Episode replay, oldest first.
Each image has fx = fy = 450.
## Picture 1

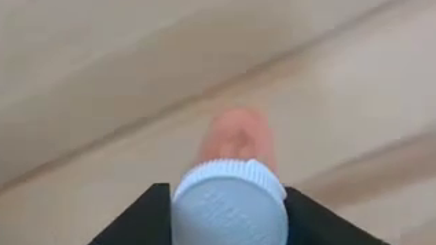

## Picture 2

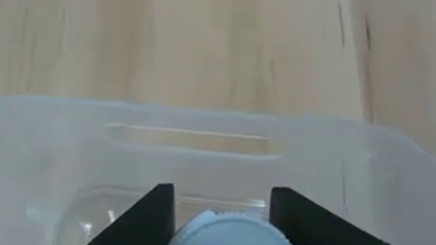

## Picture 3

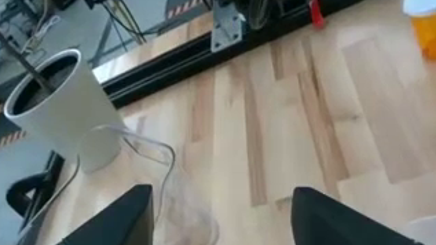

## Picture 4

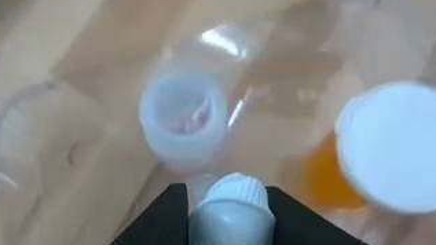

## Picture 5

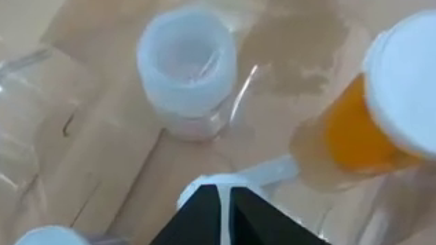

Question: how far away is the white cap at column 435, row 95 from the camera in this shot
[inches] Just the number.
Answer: 5.2

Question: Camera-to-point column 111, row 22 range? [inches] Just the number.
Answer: 8.5

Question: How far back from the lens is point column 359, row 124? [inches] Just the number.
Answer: 6.3

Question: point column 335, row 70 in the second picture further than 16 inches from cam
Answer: no

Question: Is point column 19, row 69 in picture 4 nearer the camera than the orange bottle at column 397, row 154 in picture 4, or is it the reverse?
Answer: orange bottle at column 397, row 154 in picture 4

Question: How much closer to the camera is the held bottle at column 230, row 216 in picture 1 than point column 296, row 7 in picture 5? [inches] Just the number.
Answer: 4.9

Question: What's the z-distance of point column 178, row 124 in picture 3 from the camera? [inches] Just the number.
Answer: 24.6

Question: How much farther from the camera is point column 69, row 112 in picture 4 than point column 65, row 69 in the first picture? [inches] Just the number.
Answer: 1.3

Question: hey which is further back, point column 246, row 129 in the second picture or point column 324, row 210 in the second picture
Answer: point column 246, row 129 in the second picture

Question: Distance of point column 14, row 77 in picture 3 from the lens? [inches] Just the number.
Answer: 144.2

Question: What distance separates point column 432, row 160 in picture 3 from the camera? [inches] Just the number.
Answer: 15.8

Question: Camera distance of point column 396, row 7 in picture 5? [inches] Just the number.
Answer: 8.6

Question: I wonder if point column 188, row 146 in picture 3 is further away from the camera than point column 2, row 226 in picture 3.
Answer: no

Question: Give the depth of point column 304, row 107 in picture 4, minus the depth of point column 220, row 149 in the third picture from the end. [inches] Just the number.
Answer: -12.3

